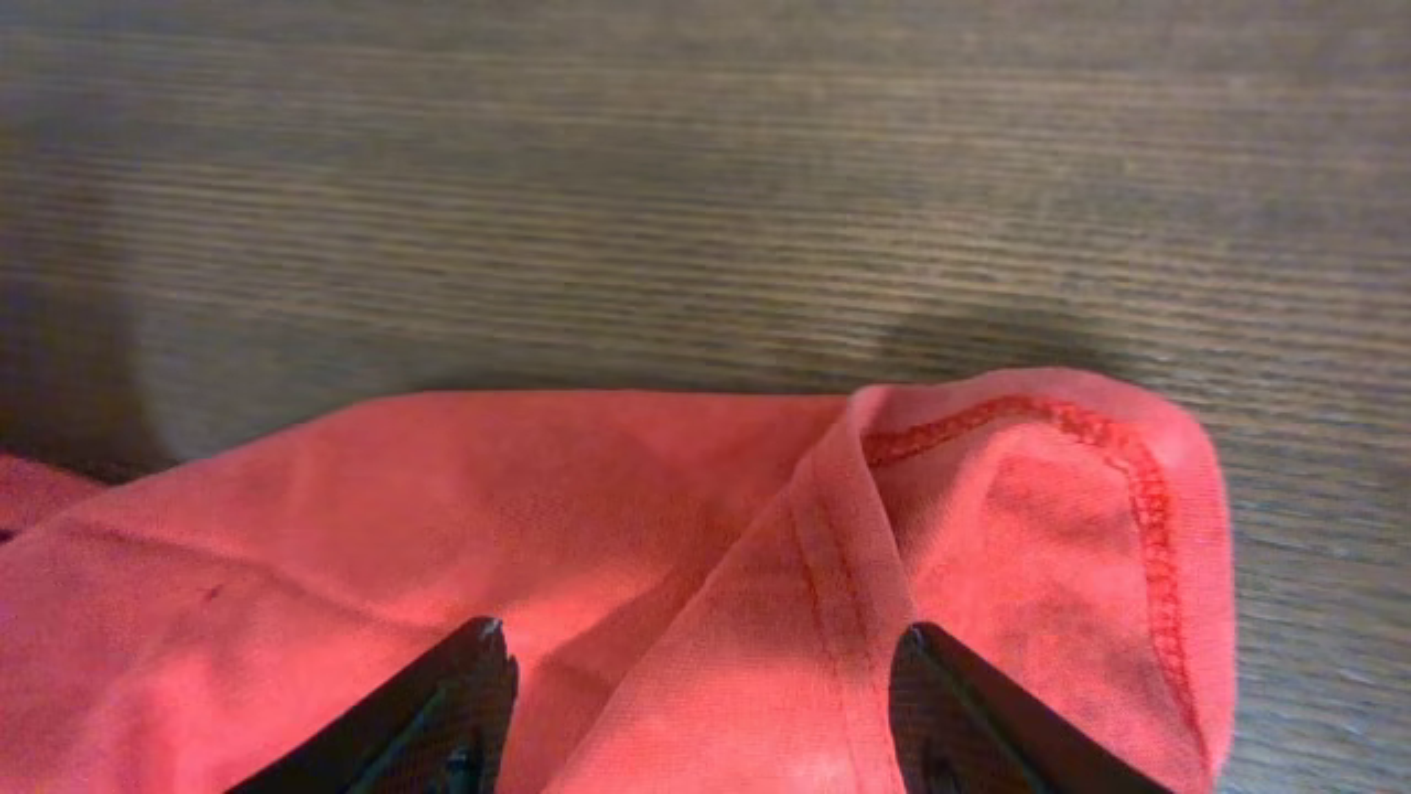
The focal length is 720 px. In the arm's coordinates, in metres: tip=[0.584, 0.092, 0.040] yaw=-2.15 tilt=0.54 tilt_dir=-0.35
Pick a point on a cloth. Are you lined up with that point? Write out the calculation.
Cloth: at (708, 541)
Going straight down, the gripper lands at: (714, 626)
Offset right in the picture: about -0.003 m
Offset up in the picture: about 0.011 m
Picture right, in the arm's axes = (cos(yaw), sin(yaw)) = (cos(-2.15), sin(-2.15)) = (-0.547, -0.837)
Picture up, in the arm's axes = (-sin(yaw), cos(yaw)) = (0.837, -0.547)
Move = offset right * picture right + offset up * picture up = -0.003 * (-0.547, -0.837) + 0.011 * (0.837, -0.547) = (0.011, -0.004) m
New position = tip + move = (0.584, 0.092) + (0.011, -0.004) = (0.595, 0.088) m
Length of the move = sqrt(0.011^2 + (-0.004)^2) = 0.012 m
Lined up (within 0.02 m)? 0.012 < 0.02, so yes
